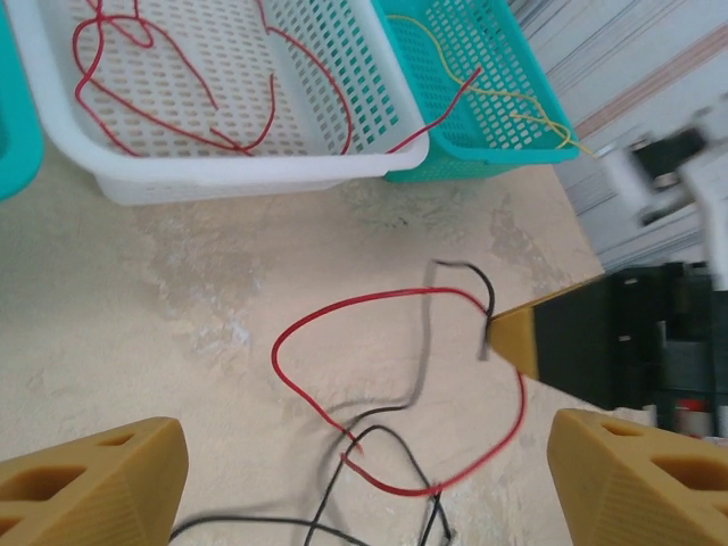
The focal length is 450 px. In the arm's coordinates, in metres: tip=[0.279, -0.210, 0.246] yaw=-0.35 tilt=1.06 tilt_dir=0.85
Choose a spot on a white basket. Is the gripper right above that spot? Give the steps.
White basket: pixel (221, 34)
Spot straight below the gripper: (155, 481)
Offset right in the picture ≈ -0.027 m, ignoring height (the point only appears right of the landing spot because of the viewpoint)
Offset up in the picture ≈ 0.382 m
Picture right, in the arm's axes = (cos(yaw), sin(yaw)) = (cos(-0.35), sin(-0.35)) = (0.939, -0.343)
Picture up, in the arm's axes = (-sin(yaw), cos(yaw)) = (0.343, 0.939)
Move = offset right · picture right + offset up · picture up = -0.027 · (0.939, -0.343) + 0.382 · (0.343, 0.939) = (0.106, 0.368) m
New position = tip + move = (0.279, -0.210) + (0.106, 0.368) = (0.385, 0.158) m
Distance to move = √(0.106² + 0.368²) = 0.383 m
Lined up (within 0.02 m)? 0.383 ≥ 0.02, so no
